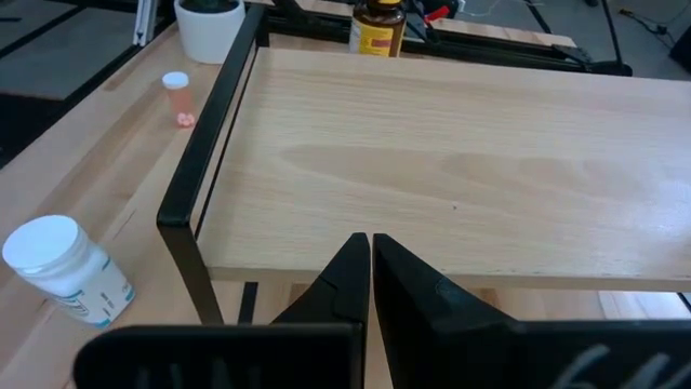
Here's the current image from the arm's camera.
Which has more distance from the camera: the spot at pixel 629,42 or the spot at pixel 182,226? Format: JSON -> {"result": "spot at pixel 629,42"}
So how far away from us is the spot at pixel 335,259 in this picture? In mm, please. Format: JSON -> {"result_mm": 85}
From the camera, how far is the spot at pixel 34,180? In mm, please. Format: JSON -> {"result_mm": 350}
What's the depth of the spot at pixel 330,235 in this frame? In mm, please. Format: JSON -> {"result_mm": 158}
Work out whether the spot at pixel 669,188 or the spot at pixel 213,228 is the more distant one. Format: JSON -> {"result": "spot at pixel 669,188"}
What's the as-the-crow-flies distance from the spot at pixel 34,180 to the spot at pixel 182,226? In mm, please. Format: JSON -> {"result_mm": 347}
